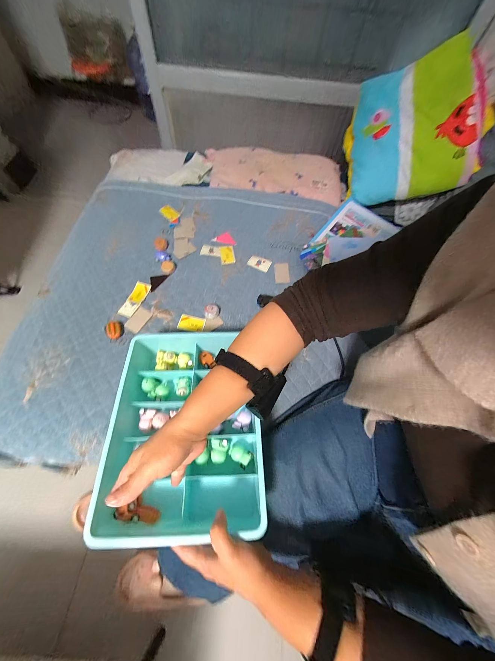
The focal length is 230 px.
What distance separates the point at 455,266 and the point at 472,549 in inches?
8.59

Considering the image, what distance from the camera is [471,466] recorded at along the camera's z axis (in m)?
0.189

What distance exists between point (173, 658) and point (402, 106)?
1.873 m

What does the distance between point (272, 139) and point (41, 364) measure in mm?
1277

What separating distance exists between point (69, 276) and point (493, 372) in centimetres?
76.9

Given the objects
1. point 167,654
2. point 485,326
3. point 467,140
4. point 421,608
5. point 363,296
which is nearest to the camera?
point 485,326

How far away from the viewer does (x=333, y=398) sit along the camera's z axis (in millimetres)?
439

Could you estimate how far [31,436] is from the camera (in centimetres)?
41.4

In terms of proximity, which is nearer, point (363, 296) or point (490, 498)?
point (490, 498)

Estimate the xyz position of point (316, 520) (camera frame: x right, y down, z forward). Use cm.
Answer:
(10.7, 29.6, 35.4)

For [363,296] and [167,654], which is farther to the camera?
[167,654]

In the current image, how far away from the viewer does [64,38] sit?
1.534 metres

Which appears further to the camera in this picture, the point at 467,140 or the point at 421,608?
the point at 467,140

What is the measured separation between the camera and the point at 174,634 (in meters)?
0.851

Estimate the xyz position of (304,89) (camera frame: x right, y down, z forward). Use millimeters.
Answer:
(195, -831, 791)

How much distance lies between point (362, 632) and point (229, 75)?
133.9 cm

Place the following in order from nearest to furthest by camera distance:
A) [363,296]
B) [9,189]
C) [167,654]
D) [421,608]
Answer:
1. [363,296]
2. [421,608]
3. [167,654]
4. [9,189]

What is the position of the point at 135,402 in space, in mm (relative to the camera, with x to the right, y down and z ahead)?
(-199, 128, 394)

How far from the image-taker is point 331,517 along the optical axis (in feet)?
1.165

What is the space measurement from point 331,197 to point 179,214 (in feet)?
1.525

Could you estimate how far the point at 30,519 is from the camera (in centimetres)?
72.2

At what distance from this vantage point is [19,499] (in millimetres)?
756

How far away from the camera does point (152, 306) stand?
54.5 cm
